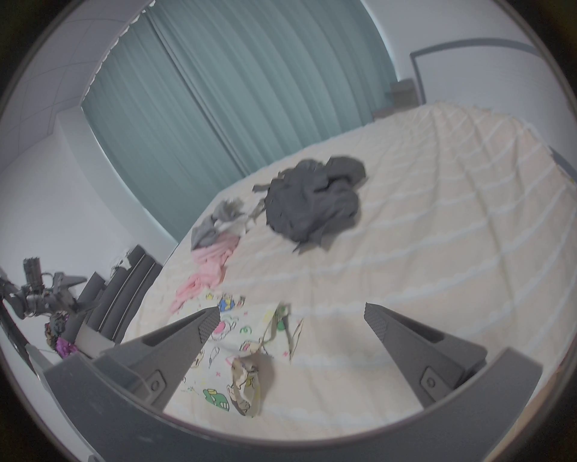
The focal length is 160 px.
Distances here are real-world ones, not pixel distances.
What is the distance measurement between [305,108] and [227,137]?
76.2 cm

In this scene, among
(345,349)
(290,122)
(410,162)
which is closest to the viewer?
(345,349)

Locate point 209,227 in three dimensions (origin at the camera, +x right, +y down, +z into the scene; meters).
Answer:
(-0.244, -0.012, 0.454)

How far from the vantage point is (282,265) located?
0.34 m

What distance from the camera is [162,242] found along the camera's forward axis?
1871mm

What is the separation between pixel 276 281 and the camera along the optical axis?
12.46 inches

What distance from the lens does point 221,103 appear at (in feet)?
3.54

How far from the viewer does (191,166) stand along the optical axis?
4.792ft

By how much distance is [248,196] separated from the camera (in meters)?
0.83

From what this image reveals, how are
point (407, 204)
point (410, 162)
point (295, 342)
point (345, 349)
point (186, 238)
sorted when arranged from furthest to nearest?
point (186, 238)
point (410, 162)
point (407, 204)
point (295, 342)
point (345, 349)

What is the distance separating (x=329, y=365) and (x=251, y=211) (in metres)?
0.51

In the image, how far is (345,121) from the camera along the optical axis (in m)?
1.19

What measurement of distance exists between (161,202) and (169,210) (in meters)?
0.16

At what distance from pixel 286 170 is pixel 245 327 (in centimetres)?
75.5

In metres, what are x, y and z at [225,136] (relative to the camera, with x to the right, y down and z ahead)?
(-0.590, -0.896, 1.272)

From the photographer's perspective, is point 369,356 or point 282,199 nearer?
point 369,356

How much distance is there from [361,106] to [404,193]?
1391 mm

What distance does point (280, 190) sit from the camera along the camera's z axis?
39.1 cm

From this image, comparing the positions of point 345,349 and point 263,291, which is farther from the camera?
point 263,291

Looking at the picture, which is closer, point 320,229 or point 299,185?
point 320,229

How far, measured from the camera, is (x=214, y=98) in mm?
1041

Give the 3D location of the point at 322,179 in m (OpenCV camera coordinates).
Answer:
(0.083, -0.125, 0.362)

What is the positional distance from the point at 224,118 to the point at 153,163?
105.3cm
